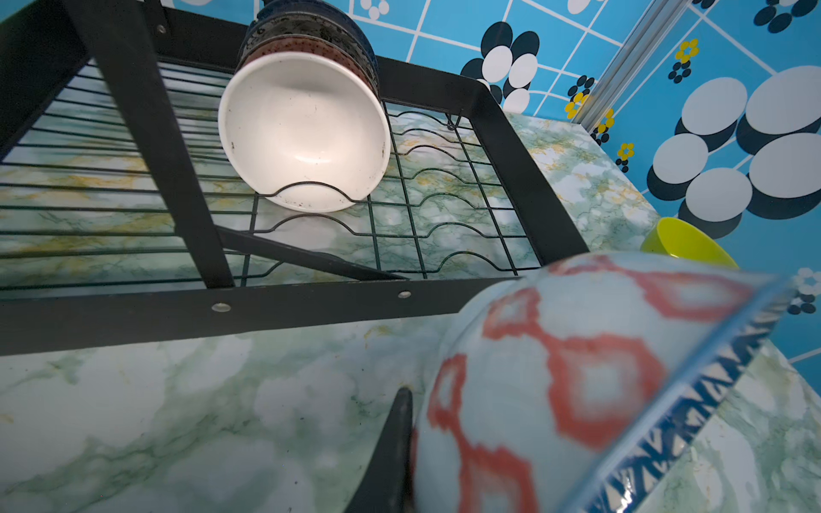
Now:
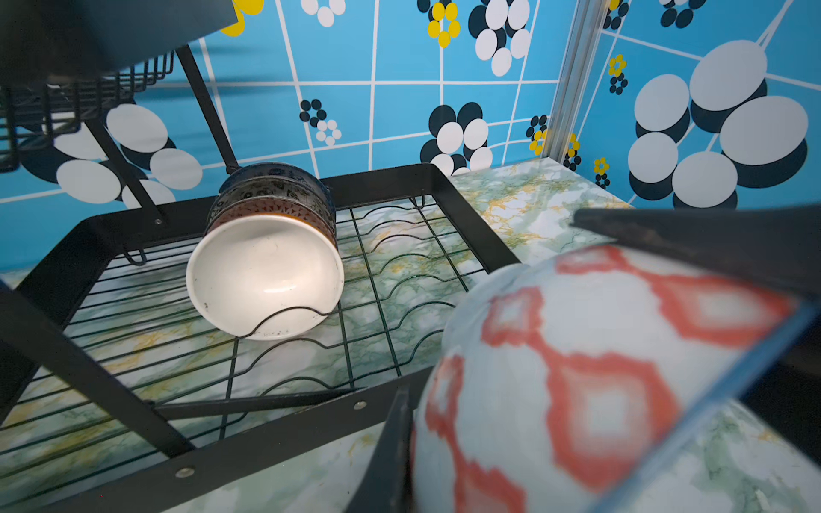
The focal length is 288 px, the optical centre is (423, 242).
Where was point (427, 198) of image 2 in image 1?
[463, 120]
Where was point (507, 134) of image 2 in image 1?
[551, 84]
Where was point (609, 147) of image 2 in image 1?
[642, 134]
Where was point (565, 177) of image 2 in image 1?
[592, 149]
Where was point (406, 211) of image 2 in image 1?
[441, 126]
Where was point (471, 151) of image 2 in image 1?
[511, 89]
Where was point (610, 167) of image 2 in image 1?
[634, 155]
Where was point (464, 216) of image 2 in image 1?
[504, 150]
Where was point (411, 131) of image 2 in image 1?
[462, 39]
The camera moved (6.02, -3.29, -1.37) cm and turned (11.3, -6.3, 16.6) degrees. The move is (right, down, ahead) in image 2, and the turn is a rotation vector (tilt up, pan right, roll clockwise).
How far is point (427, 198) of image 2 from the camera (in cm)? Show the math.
In image 1: (463, 120)
Lens distortion: small, but non-square pixels can throw off triangulation
Estimated depth ≈ 45.1 cm
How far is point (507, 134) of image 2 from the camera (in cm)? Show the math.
In image 1: (551, 84)
Lens distortion: small, but non-square pixels can throw off triangulation
Estimated depth ≈ 58.9 cm
